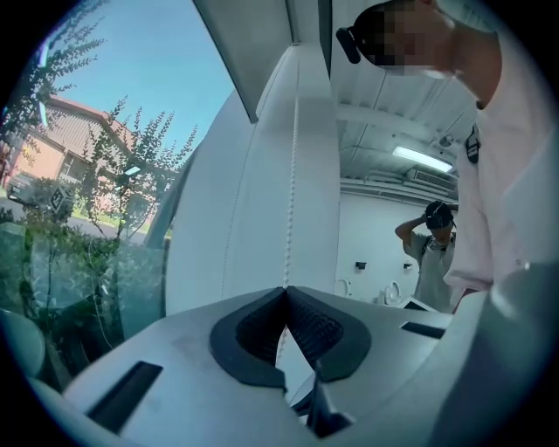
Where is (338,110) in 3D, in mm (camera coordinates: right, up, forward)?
(653, 1281, 1144)

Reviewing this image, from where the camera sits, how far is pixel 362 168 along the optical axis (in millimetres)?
2194

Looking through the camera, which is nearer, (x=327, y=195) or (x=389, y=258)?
(x=327, y=195)

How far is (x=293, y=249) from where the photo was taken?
0.219 metres

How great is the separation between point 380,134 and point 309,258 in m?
2.190

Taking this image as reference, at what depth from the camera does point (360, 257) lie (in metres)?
2.241

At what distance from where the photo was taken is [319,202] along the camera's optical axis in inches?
8.88

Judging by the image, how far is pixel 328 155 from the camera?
24.1cm

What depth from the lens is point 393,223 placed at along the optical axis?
2.277 meters

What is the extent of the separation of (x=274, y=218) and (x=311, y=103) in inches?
13.16

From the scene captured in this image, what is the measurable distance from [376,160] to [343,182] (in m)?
0.725

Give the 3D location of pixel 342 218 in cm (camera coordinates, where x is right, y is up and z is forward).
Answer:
(125.3, 10.6, 250.6)

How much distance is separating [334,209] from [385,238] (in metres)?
2.869

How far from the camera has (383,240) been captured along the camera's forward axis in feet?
7.343

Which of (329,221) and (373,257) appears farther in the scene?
(373,257)

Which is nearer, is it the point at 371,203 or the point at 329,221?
the point at 329,221

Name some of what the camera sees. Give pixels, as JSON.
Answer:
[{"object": "bead chain", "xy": [293, 174]}]

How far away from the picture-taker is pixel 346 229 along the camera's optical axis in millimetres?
2443
